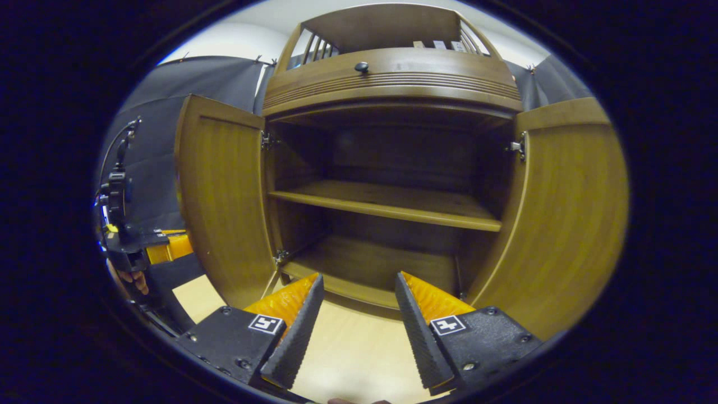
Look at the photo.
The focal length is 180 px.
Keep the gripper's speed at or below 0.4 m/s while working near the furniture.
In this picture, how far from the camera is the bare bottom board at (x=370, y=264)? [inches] 22.6
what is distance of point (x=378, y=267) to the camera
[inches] 21.9
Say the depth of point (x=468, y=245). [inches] 18.1
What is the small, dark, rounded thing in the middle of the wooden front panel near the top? A drawer knob
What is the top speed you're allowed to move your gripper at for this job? 0.4 m/s
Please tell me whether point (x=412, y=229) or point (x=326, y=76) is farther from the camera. point (x=412, y=229)
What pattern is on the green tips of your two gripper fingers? The fingers aren't green; they're orange and black, with black-and-white square markers near them.
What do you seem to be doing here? I seem to be working at a wooden cabinet, perhaps opening its doors or getting ready to put something inside.
